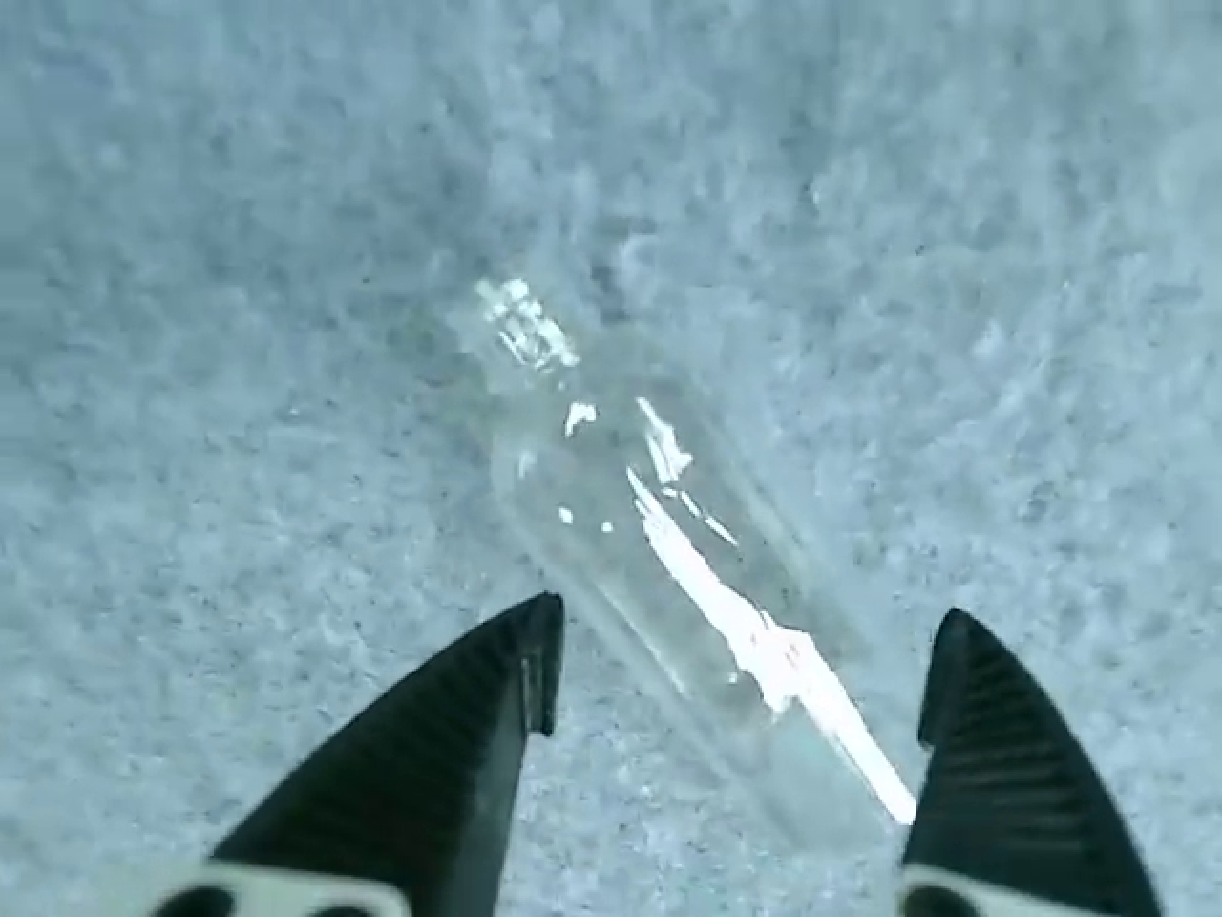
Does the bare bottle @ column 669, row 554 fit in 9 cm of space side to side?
yes
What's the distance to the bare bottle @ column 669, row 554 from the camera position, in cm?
~16.7 cm
